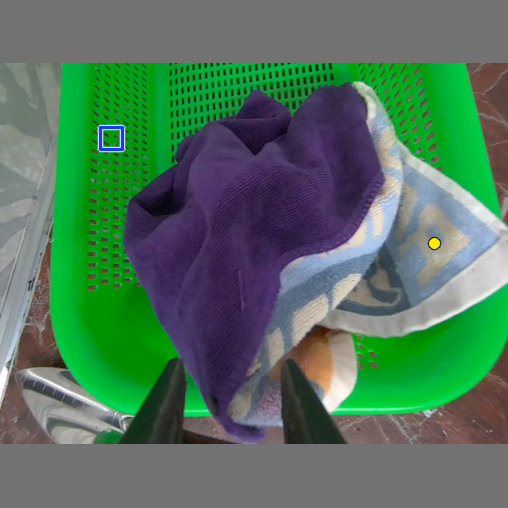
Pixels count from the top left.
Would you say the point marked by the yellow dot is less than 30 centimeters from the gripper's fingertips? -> Yes
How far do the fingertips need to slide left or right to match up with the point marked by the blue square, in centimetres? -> It comes to 9.8 centimeters to the left.
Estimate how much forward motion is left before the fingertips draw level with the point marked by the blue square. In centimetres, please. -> 17.6 centimeters from the fingertips.
